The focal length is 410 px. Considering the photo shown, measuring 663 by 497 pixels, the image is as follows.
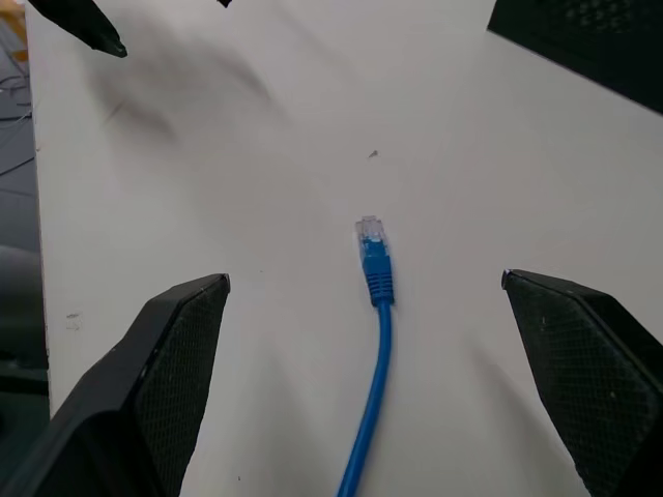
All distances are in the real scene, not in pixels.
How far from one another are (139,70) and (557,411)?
286 millimetres

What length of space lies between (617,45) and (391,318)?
227 mm

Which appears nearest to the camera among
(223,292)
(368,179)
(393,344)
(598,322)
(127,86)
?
(598,322)

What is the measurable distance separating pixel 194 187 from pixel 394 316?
11.6 cm

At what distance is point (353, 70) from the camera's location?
0.261 metres

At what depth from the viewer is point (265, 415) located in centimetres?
13.6

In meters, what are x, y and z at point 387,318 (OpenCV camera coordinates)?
(0.023, 0.027, 0.156)

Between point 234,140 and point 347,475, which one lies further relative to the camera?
point 234,140

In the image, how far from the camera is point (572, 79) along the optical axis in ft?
0.870

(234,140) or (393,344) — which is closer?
(393,344)

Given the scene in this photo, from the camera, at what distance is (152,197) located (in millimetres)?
199

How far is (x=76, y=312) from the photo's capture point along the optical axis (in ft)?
0.541

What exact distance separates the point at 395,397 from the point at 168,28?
29.0cm

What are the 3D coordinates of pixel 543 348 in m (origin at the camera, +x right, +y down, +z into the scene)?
(0.046, 0.021, 0.085)

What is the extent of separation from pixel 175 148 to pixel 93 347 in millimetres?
112

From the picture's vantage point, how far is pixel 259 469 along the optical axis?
0.125m

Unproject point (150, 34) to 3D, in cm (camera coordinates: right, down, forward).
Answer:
(-12.4, -15.1, 28.3)

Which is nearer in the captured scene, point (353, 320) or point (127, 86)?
point (353, 320)

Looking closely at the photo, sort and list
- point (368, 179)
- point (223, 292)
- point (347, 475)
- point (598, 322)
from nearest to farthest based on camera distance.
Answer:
1. point (598, 322)
2. point (223, 292)
3. point (347, 475)
4. point (368, 179)

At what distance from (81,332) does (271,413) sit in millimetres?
86

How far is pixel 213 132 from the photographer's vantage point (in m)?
0.227

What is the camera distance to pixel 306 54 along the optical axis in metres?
0.271

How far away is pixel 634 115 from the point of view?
9.64 inches
